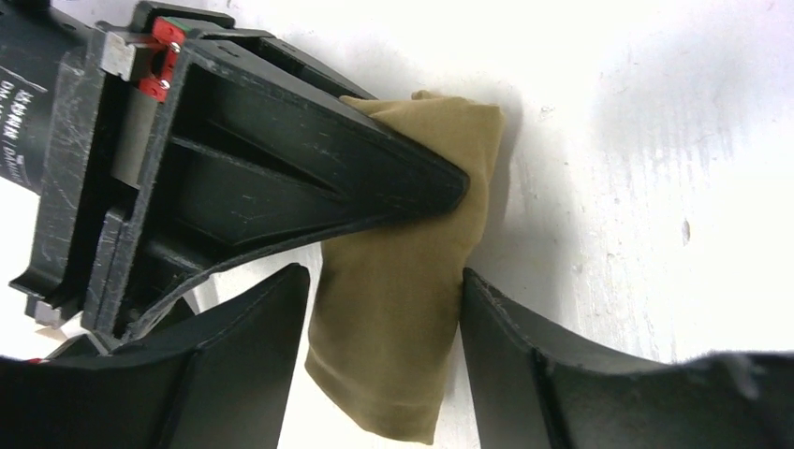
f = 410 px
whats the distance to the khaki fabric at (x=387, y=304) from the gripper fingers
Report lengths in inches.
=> 0.8 in
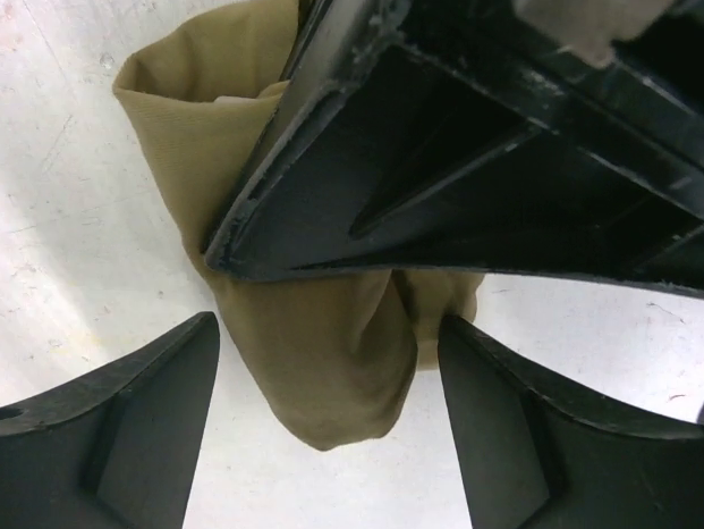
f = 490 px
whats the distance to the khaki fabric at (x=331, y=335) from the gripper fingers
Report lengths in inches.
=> 1.0 in
